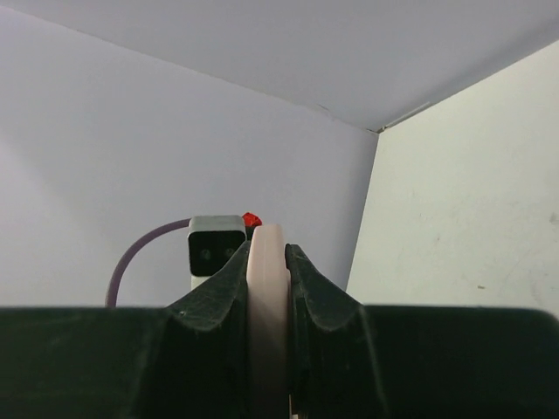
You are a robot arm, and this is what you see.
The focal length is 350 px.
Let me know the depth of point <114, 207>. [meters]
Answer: Approx. 0.754 m
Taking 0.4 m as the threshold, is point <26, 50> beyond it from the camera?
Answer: Yes
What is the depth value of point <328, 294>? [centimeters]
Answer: Approx. 8.9 cm
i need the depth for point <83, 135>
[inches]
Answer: Approx. 29.4 in
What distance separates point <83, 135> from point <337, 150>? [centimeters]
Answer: Approx. 61.3 cm
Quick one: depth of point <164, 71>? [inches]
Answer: Approx. 31.8 in
